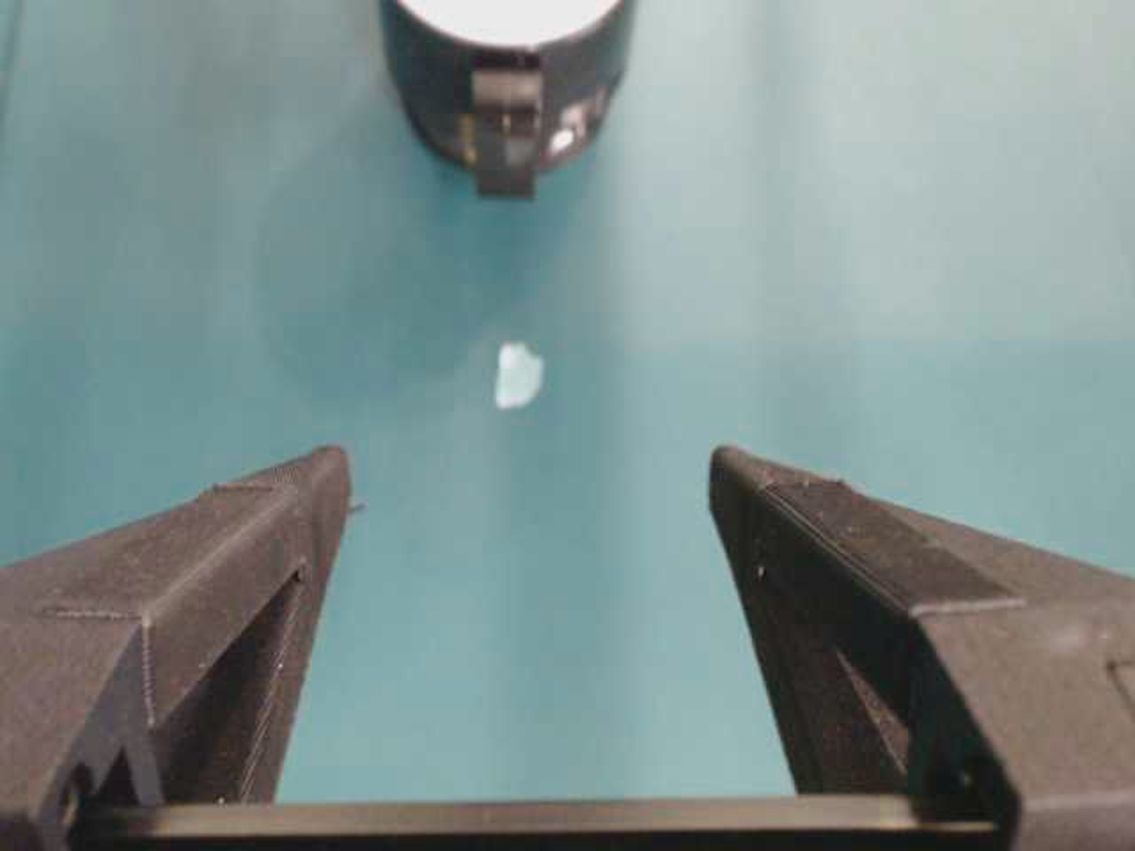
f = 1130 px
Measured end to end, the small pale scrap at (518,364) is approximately 0.019 m.
